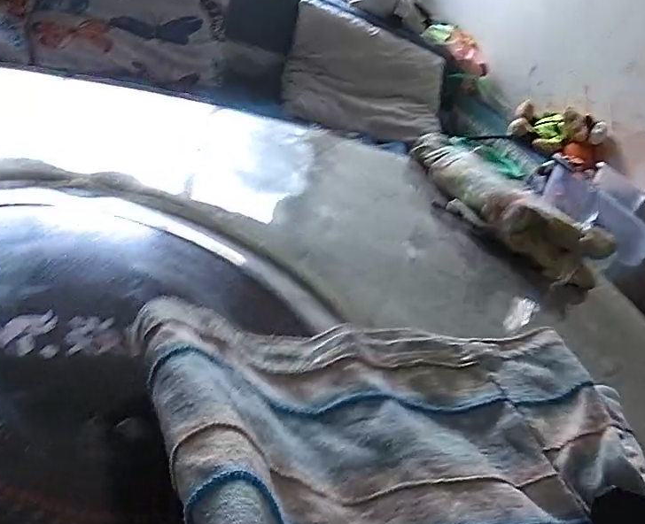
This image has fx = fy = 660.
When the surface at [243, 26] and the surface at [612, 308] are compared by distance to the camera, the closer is the surface at [612, 308].
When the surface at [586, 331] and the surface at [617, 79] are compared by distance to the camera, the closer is the surface at [586, 331].
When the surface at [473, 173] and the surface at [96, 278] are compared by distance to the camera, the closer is the surface at [96, 278].
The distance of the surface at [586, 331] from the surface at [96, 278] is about 41.7 centimetres.
